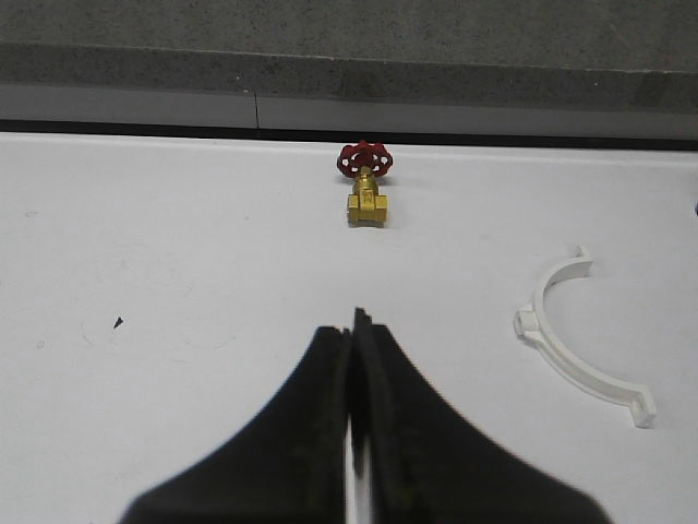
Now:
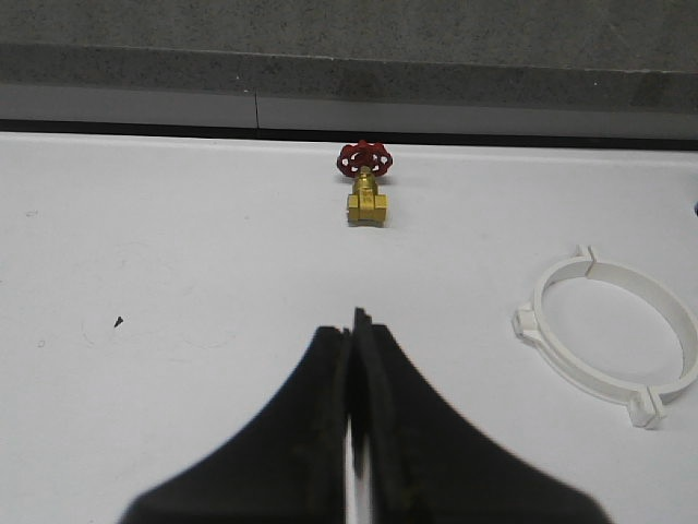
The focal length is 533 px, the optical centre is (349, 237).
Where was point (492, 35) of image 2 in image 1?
[492, 35]
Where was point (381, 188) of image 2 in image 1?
[381, 188]
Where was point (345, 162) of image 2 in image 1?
[345, 162]
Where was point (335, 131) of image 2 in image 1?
[335, 131]
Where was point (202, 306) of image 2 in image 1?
[202, 306]
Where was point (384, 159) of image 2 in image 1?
[384, 160]
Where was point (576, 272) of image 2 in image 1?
[576, 272]
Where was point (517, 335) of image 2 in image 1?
[518, 336]
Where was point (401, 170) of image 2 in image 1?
[402, 171]
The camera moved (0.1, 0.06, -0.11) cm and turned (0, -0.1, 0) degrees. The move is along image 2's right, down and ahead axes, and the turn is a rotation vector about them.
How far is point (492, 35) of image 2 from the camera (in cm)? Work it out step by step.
Match in image 1: (492, 35)
Lens distortion: small
Without the rotation = (492, 35) rotated by (0, 0.1, 0) degrees = (493, 35)
Parallax in x = 493 - 492 = 1 px, too small to triangulate
Depth ≈ 53.2 cm
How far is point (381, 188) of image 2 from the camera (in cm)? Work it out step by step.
Match in image 1: (381, 188)
Lens distortion: small
Without the rotation = (381, 188) rotated by (0, 0.1, 0) degrees = (382, 188)
Parallax in x = 382 - 381 = 1 px, too small to triangulate
Depth ≈ 51.7 cm
